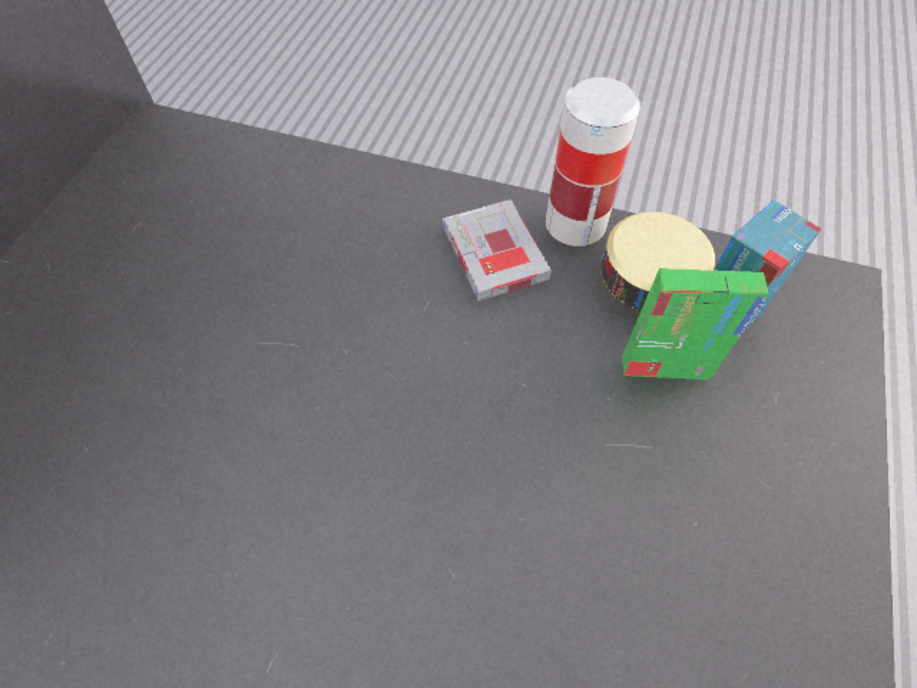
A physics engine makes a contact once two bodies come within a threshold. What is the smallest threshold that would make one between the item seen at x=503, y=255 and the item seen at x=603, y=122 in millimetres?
Roughly 19 millimeters.
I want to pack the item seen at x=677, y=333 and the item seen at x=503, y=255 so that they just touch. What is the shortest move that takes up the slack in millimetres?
Roughly 90 millimeters.
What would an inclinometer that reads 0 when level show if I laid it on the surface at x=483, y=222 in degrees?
Roughly 0°.
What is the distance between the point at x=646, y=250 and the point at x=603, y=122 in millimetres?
Roughly 113 millimeters.
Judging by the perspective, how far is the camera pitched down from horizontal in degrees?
Roughly 58°.
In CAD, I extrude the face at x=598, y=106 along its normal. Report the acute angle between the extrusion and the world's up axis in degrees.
Roughly 0°.
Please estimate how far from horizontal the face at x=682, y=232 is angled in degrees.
Roughly 0°.
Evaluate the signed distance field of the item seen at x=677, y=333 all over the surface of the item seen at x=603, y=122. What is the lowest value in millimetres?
Roughly 109 millimeters.
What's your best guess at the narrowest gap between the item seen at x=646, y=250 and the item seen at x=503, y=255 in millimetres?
Roughly 43 millimeters.
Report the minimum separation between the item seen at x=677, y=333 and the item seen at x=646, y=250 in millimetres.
Roughly 39 millimeters.
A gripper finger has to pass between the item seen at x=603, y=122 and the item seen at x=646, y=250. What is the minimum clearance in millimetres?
Roughly 11 millimeters.
